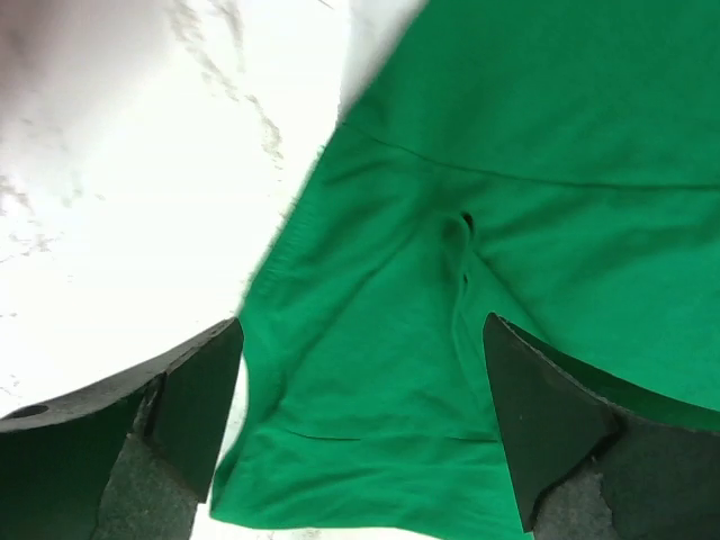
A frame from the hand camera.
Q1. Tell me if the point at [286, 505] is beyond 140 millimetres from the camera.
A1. yes

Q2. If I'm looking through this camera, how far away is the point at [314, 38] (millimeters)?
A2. 175

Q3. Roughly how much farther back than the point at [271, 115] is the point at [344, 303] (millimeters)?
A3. 39

